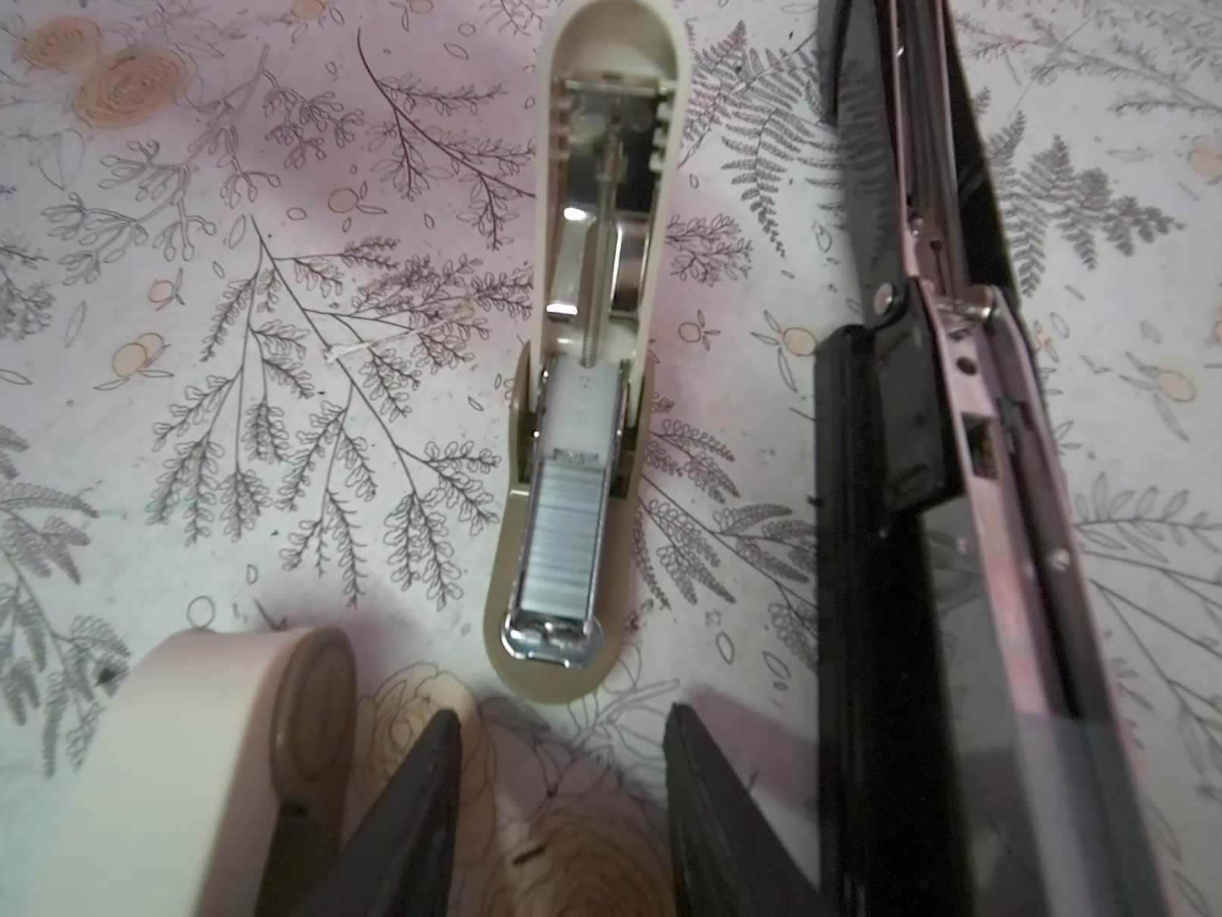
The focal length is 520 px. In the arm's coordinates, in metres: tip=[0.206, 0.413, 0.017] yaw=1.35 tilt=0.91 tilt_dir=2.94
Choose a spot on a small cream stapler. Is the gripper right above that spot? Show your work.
Small cream stapler: pixel (602, 94)
Spot straight below the gripper: (558, 737)
Error right in the image ≈ 0.009 m
Error up in the image ≈ 0.082 m
Image right, in the arm's axes = (cos(yaw), sin(yaw)) = (cos(1.35), sin(1.35)) = (0.219, 0.976)
Image up, in the arm's axes = (-sin(yaw), cos(yaw)) = (-0.976, 0.219)
Move = error right * image right + error up * image up = 0.009 * (0.219, 0.976) + 0.082 * (-0.976, 0.219) = (-0.078, 0.027) m
Goal = tip + move = (0.206, 0.413) + (-0.078, 0.027) = (0.128, 0.440) m
Distance to move = sqrt((-0.078)^2 + 0.027^2) = 0.083 m
Lined up (within 0.02 m)? 0.083 >= 0.02, so no
